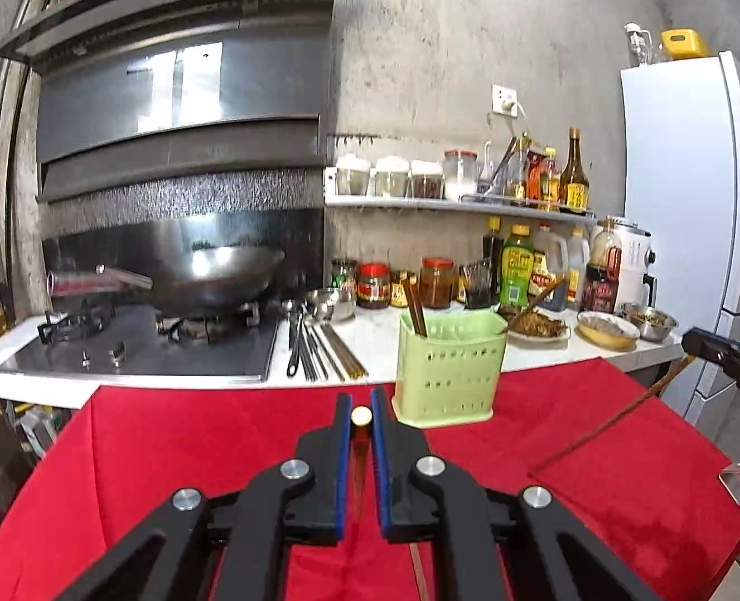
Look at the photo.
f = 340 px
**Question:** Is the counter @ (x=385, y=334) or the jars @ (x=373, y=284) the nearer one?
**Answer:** counter

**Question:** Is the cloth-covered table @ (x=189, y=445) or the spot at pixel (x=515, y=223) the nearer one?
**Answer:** cloth-covered table @ (x=189, y=445)

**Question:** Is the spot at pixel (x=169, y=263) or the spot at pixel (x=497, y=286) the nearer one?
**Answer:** spot at pixel (x=169, y=263)

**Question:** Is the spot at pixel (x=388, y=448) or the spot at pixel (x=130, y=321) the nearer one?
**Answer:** spot at pixel (x=388, y=448)

